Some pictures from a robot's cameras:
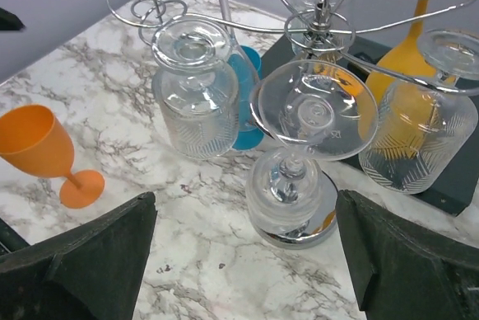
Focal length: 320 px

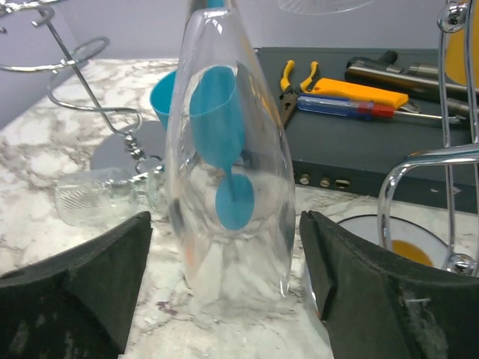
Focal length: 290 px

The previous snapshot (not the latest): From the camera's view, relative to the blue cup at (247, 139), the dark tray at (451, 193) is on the right.
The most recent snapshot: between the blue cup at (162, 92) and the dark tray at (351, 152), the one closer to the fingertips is the blue cup.
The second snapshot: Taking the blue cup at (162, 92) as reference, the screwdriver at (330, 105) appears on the right side in the photo.
